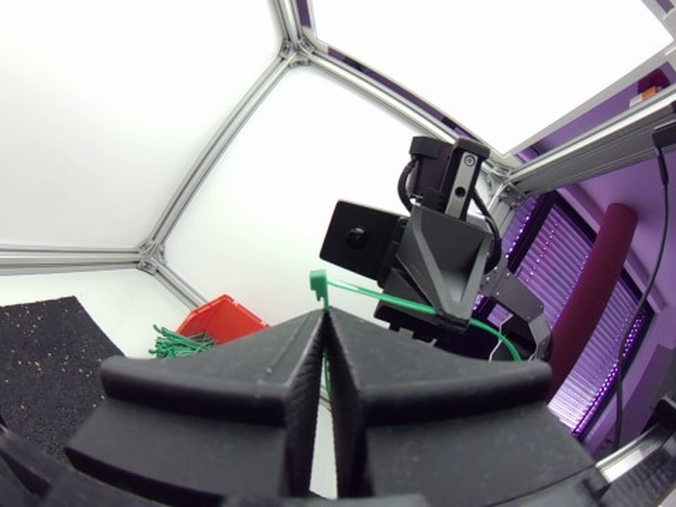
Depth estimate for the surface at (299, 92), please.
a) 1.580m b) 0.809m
b
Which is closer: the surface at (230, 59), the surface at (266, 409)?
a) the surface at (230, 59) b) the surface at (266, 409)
b
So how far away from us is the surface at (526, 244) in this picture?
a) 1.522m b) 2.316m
b
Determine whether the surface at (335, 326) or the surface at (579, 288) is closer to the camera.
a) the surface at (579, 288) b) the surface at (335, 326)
b
